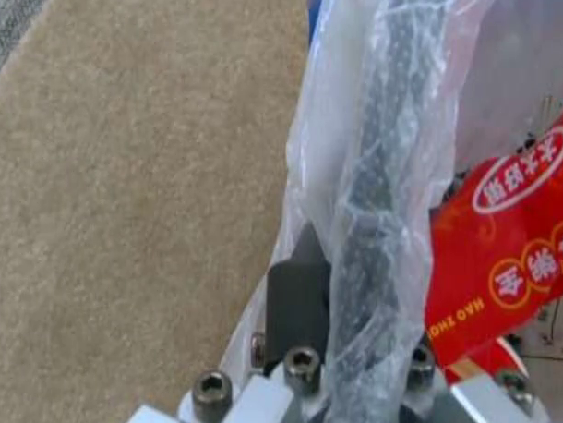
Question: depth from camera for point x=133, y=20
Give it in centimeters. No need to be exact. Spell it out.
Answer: Forty-two centimetres

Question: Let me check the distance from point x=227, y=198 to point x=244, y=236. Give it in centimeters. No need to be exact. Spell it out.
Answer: Three centimetres

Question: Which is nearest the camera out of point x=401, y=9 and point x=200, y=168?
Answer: Point x=401, y=9

